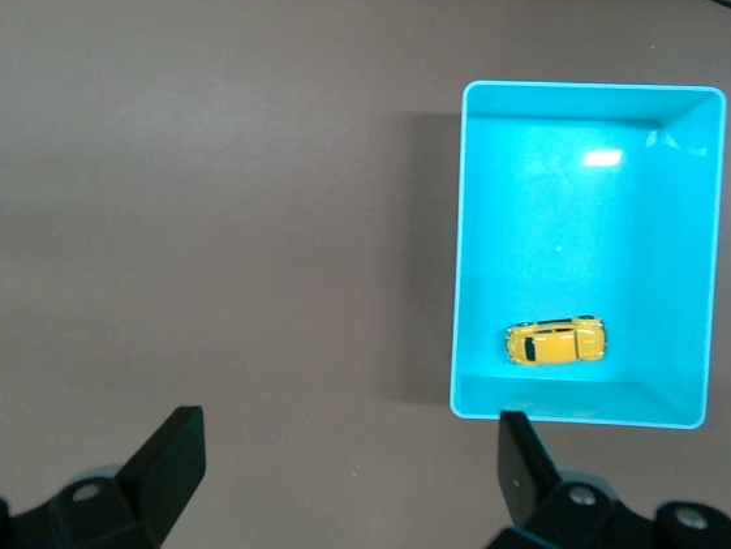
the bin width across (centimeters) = 25
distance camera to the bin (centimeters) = 57
